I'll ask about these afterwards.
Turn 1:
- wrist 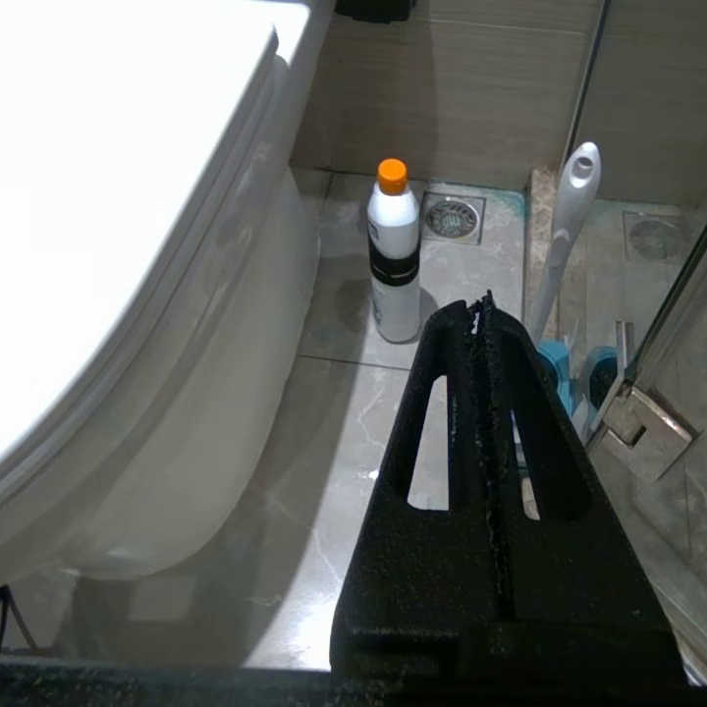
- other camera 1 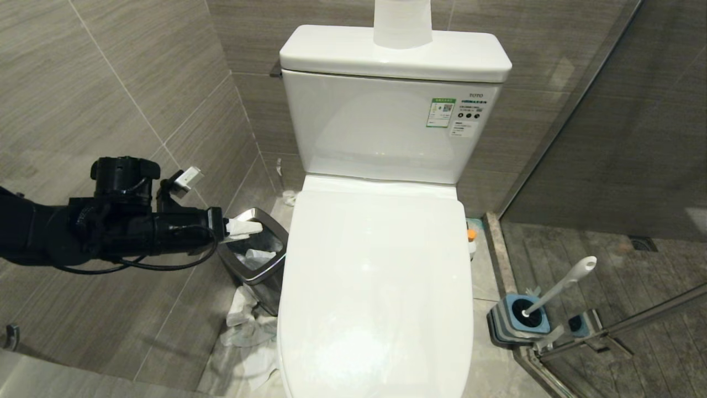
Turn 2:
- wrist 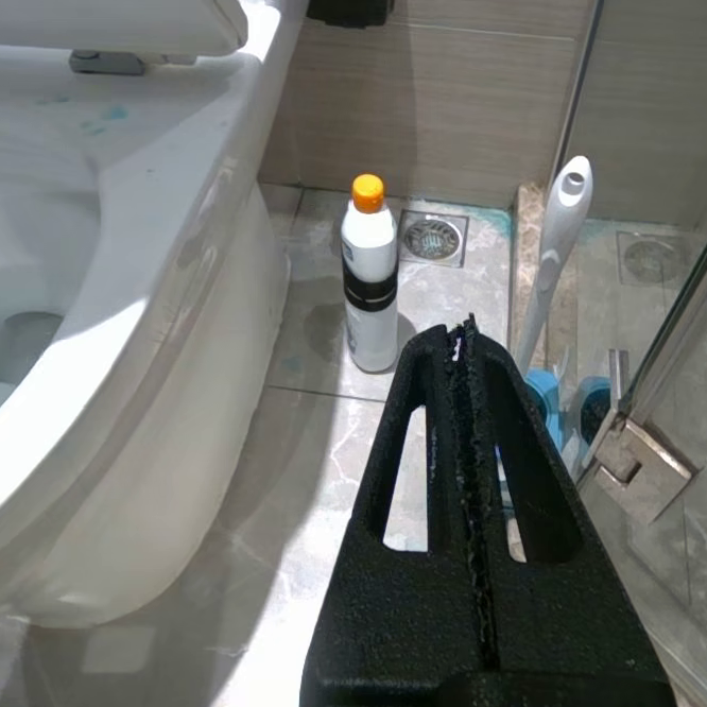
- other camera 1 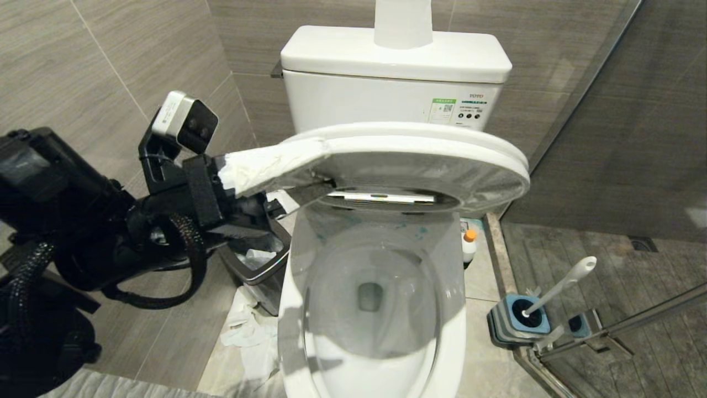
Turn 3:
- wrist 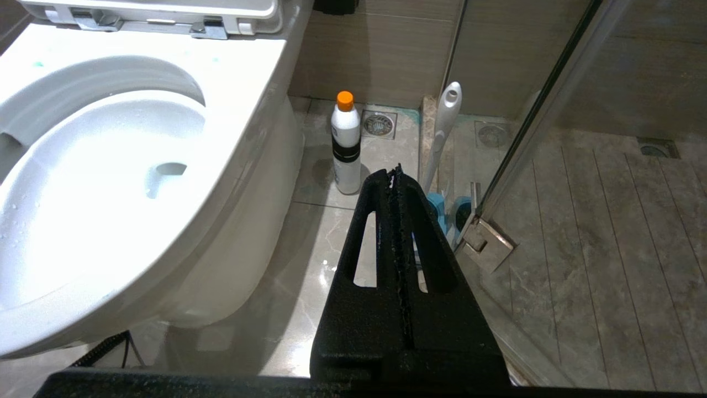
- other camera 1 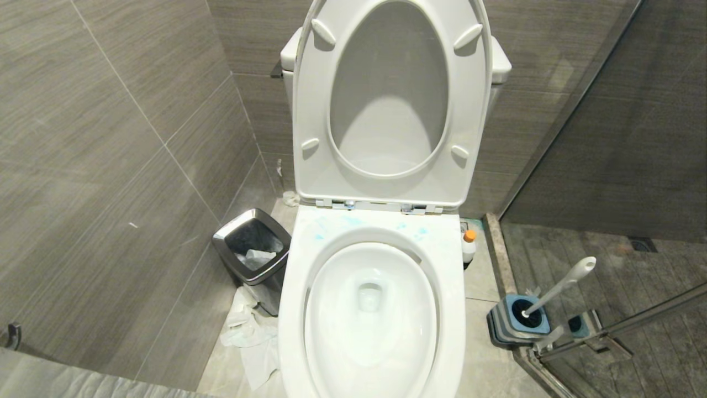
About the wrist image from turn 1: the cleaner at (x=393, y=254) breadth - 0.06m.
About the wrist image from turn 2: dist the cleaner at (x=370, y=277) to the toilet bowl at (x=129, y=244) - 0.32m.
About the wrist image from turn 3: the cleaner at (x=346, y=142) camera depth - 0.74m.
